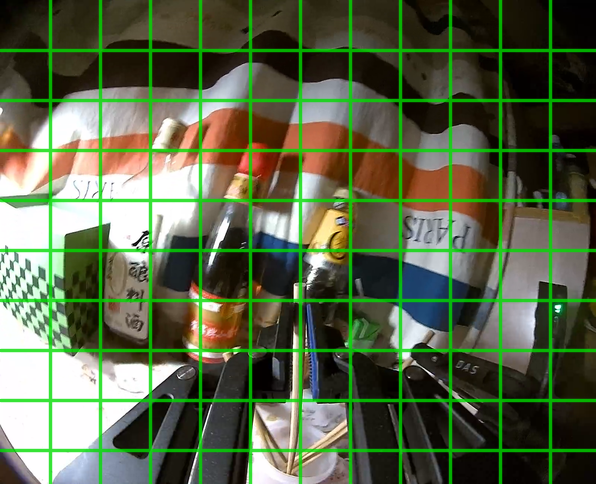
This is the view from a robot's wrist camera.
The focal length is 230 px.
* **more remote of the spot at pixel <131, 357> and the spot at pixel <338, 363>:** the spot at pixel <131, 357>
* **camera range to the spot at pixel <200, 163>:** 8.1 in
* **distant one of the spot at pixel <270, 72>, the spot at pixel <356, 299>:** the spot at pixel <356, 299>
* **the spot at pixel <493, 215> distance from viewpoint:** 10.0 in
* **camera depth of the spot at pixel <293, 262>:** 9.7 in
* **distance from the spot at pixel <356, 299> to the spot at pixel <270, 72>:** 12.4 in
